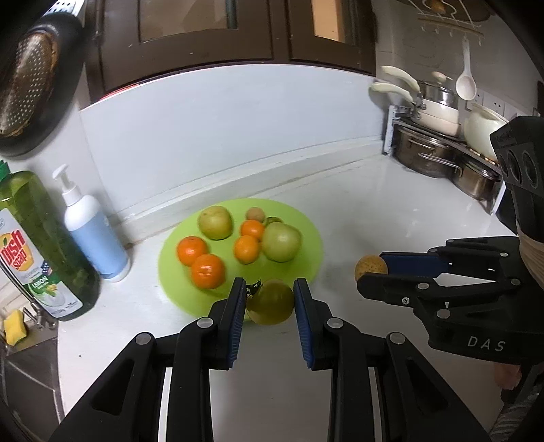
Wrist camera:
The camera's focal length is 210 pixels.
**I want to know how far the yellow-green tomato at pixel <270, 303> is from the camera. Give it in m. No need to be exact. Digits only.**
0.11

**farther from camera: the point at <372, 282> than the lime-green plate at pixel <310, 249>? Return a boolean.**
False

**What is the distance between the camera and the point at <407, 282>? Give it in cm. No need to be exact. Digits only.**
10

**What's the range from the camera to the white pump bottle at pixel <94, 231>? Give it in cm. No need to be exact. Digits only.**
20

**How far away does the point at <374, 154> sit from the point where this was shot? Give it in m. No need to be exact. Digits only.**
0.55

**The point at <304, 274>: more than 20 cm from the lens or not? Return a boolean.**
True

